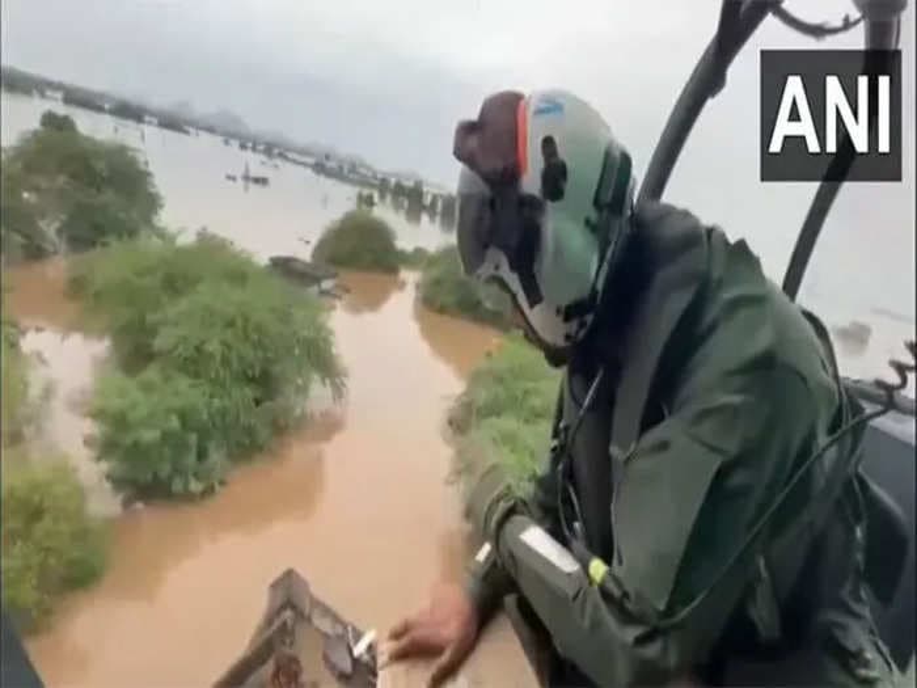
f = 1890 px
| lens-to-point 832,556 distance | 230 centimetres |
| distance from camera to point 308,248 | 263 centimetres |
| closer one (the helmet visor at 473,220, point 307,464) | The helmet visor at 473,220 |
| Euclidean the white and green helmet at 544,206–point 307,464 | 64 centimetres |
